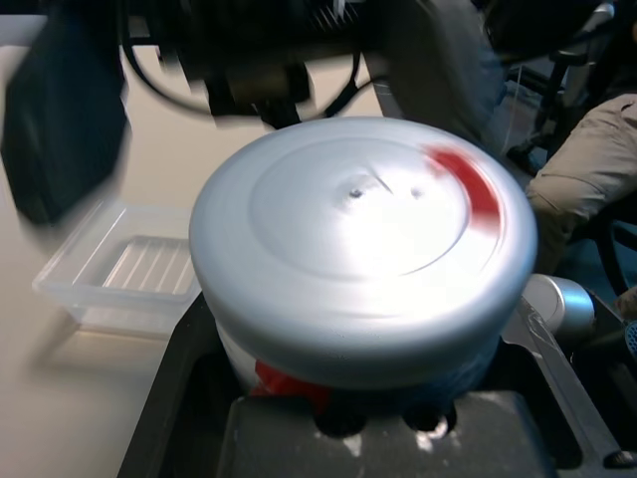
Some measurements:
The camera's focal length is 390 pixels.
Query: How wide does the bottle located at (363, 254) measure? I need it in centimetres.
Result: 6.0 centimetres.
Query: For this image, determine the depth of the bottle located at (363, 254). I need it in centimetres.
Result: 6.7 centimetres.
